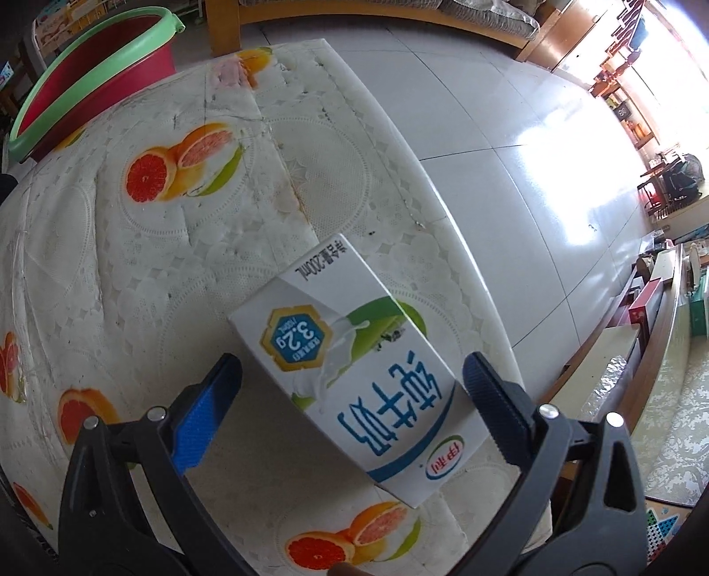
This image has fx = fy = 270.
From where this photo was taken, how far away is the fruit-printed tablecloth near 133,266? (Use "not visible" if it's out of view.)
11.1 cm

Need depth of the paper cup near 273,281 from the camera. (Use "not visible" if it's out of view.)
not visible

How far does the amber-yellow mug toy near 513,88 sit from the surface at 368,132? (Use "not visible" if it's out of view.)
not visible

Which is at a greater distance from the camera, the surface at 280,365 or the surface at 275,394?
The surface at 275,394

